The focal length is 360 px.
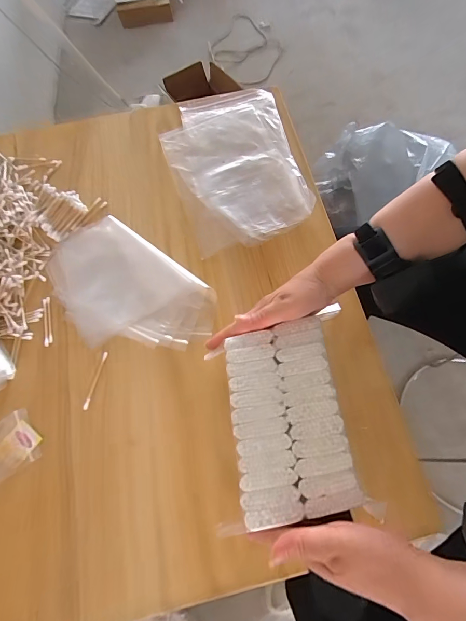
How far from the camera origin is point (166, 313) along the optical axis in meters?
0.534

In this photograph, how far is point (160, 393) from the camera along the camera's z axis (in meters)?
0.499

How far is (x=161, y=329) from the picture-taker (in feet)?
1.726

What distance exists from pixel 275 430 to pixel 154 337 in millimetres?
216

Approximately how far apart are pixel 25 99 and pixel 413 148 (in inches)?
51.23

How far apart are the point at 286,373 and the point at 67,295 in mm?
349

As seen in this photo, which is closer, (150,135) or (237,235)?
(237,235)

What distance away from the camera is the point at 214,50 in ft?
4.828

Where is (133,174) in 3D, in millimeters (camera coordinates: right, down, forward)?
(-174, -247, 637)

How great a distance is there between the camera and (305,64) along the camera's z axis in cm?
142.7

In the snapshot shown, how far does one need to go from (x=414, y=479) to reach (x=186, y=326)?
34.0cm

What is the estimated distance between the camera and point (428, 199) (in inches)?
13.55

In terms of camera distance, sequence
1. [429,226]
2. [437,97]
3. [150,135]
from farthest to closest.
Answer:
[437,97] > [150,135] > [429,226]

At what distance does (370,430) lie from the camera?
1.482 feet

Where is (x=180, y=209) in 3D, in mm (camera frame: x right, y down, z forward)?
(-85, -171, 593)

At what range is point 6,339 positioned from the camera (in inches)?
21.84

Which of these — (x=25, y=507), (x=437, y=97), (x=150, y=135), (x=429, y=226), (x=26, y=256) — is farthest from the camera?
(x=437, y=97)

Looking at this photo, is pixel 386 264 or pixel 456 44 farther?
pixel 456 44

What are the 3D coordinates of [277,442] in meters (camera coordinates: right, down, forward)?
(0.049, 0.131, 0.390)

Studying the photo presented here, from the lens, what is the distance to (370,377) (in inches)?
18.64

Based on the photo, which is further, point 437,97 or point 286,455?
point 437,97

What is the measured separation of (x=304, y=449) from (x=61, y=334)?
0.368m

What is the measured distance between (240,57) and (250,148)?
1198 millimetres
